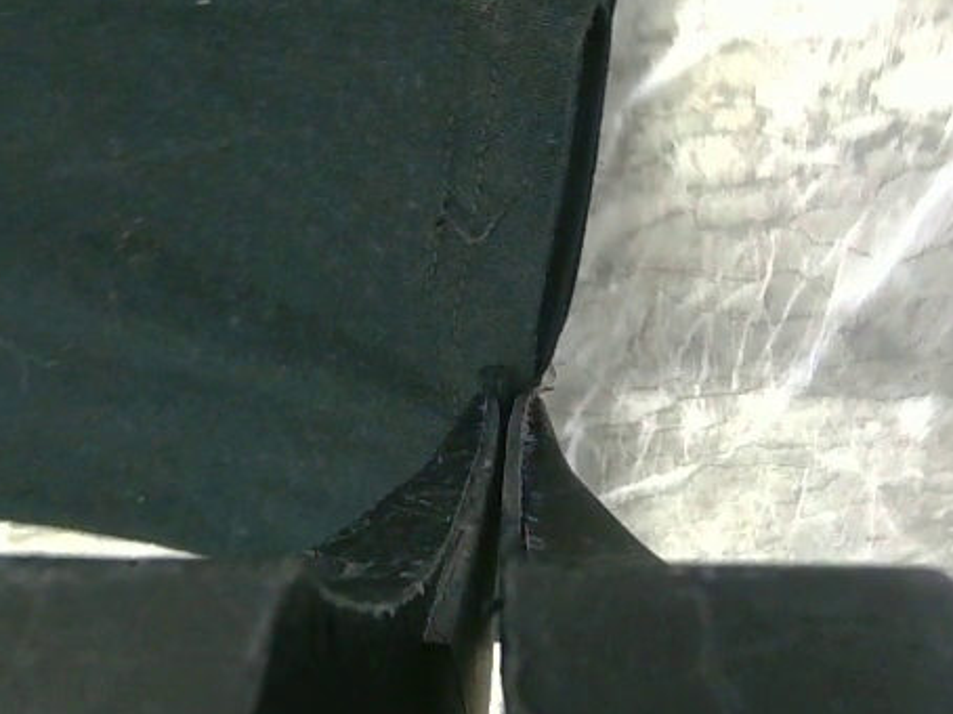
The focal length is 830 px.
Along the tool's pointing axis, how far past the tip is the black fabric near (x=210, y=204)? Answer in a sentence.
The approach-axis offset between the TCP and the black fabric near (x=210, y=204) is 3.3 centimetres.

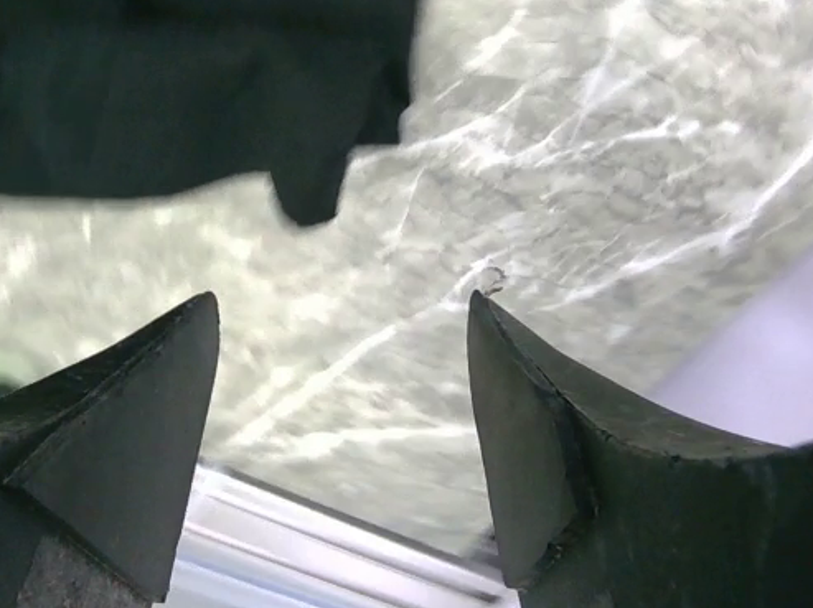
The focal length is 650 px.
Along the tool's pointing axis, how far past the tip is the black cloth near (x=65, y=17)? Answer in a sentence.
The approach-axis offset between the TCP and the black cloth near (x=65, y=17) is 9.5 centimetres.

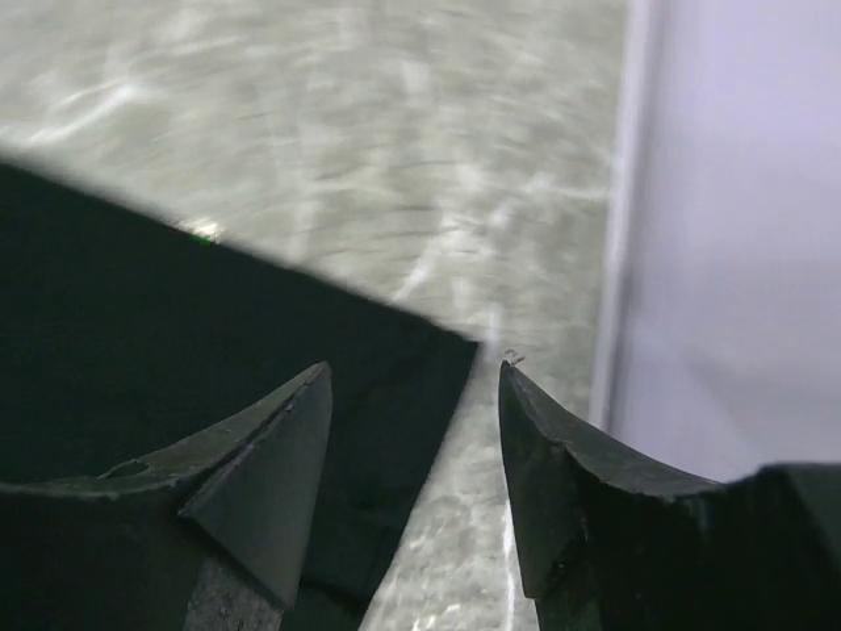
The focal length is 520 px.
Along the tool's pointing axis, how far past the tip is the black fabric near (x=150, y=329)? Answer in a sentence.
The approach-axis offset between the TCP and the black fabric near (x=150, y=329) is 7.6 centimetres.

